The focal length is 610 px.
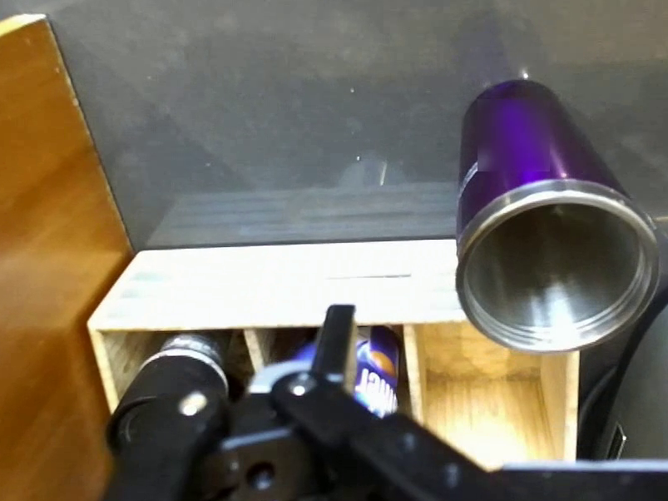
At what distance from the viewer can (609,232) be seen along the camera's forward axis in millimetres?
249

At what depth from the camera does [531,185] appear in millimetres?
232

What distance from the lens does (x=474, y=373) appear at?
0.475 meters

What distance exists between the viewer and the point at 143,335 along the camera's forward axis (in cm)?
44.2

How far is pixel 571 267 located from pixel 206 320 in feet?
0.723

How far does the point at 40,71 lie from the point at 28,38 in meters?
0.018

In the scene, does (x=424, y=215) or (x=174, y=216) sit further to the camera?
(x=174, y=216)

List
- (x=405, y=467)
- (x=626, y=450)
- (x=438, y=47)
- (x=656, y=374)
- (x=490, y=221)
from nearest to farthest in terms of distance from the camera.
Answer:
(x=405, y=467) → (x=490, y=221) → (x=438, y=47) → (x=656, y=374) → (x=626, y=450)

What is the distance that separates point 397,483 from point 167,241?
40.0cm

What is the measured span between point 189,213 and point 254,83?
0.110 m

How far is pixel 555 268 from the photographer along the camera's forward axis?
10.83 inches

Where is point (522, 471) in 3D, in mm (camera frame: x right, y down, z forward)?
(30, 35, 93)

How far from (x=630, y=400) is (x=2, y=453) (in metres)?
0.381

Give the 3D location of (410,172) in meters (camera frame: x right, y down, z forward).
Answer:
(0.050, -0.051, 0.399)

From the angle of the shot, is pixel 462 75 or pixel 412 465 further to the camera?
pixel 462 75

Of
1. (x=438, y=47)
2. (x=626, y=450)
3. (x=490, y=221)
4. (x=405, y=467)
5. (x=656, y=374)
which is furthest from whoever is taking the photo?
(x=626, y=450)

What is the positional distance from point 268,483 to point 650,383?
34.8 centimetres

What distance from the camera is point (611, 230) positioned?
247mm

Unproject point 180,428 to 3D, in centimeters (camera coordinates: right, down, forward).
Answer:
(-2.5, 2.9, 10.4)

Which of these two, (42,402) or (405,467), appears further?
(42,402)

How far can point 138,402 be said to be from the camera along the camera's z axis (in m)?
0.332

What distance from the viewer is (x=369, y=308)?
36.8 cm

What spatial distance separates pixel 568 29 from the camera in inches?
13.17
